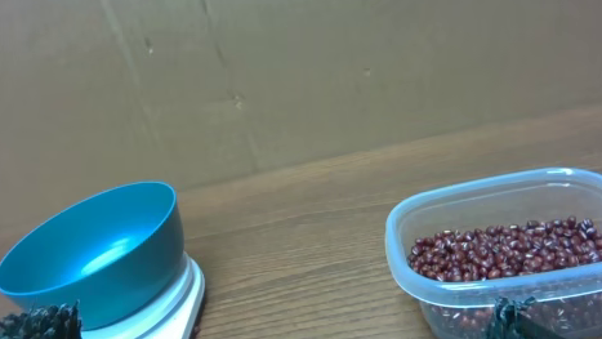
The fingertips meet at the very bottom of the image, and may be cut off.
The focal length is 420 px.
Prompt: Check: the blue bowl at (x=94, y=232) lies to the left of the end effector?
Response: yes

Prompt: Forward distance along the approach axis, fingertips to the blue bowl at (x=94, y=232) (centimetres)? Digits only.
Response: 31.1

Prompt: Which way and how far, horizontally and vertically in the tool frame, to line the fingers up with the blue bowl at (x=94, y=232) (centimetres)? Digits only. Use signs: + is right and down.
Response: -20.7, 17.3

